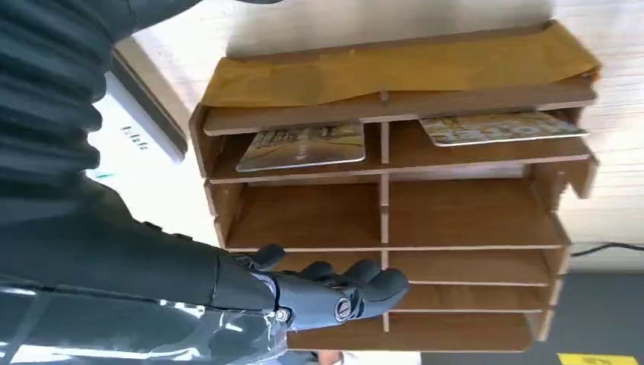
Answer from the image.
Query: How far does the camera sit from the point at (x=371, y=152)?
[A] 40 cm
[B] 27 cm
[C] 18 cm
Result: C
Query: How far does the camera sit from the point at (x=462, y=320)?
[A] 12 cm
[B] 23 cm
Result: B
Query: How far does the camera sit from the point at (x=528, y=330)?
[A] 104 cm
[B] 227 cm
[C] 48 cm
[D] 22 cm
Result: D
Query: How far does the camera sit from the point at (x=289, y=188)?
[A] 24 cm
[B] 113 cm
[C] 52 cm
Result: A
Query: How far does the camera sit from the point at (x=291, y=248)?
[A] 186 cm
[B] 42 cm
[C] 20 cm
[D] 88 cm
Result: C
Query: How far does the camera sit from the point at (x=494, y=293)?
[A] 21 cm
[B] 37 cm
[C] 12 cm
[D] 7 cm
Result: A
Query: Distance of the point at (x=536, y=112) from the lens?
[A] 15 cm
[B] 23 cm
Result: A
